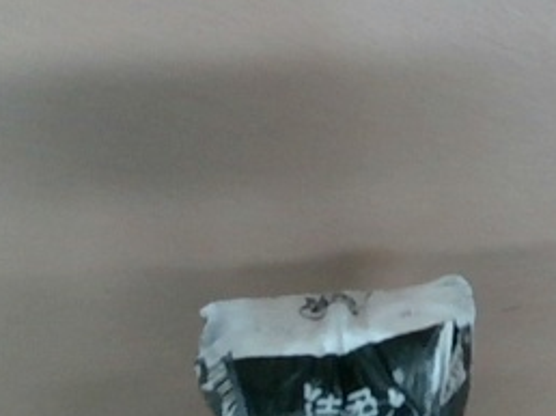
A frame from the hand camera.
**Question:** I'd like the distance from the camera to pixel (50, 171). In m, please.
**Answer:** The depth is 0.210 metres.

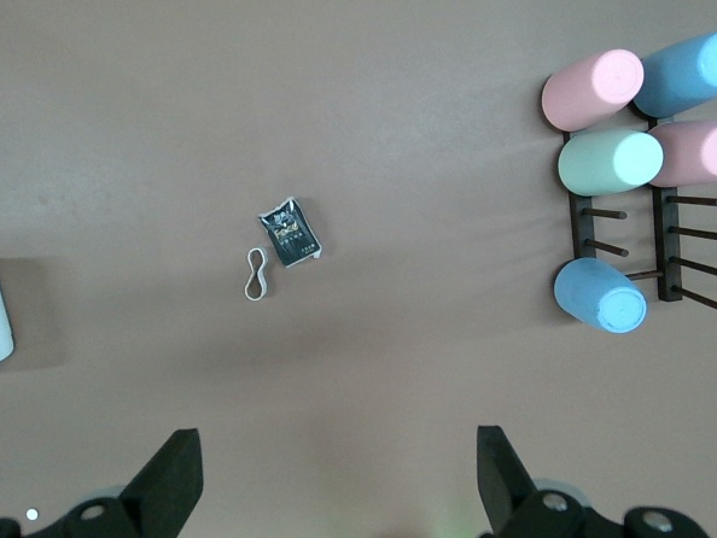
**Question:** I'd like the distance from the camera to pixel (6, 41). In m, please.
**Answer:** The depth is 0.597 metres.

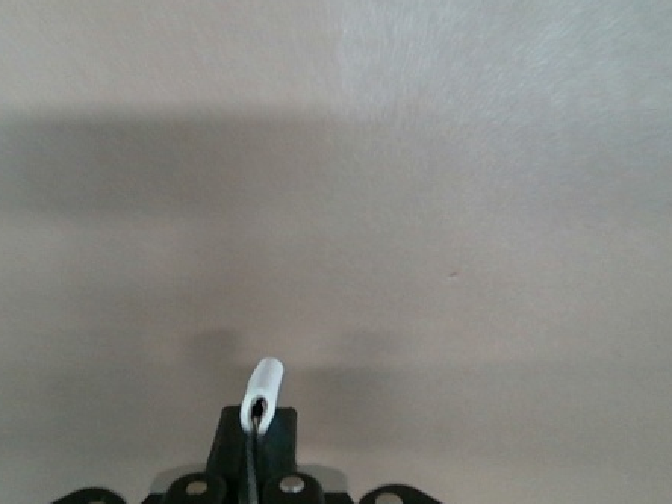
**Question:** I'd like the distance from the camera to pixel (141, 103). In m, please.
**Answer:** The depth is 0.161 metres.

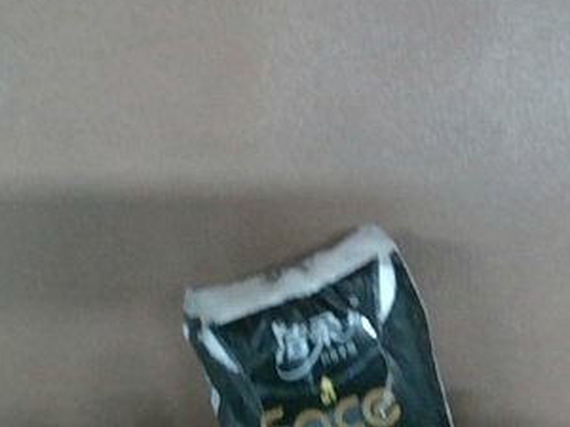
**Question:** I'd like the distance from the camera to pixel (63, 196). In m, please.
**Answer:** The depth is 0.193 metres.

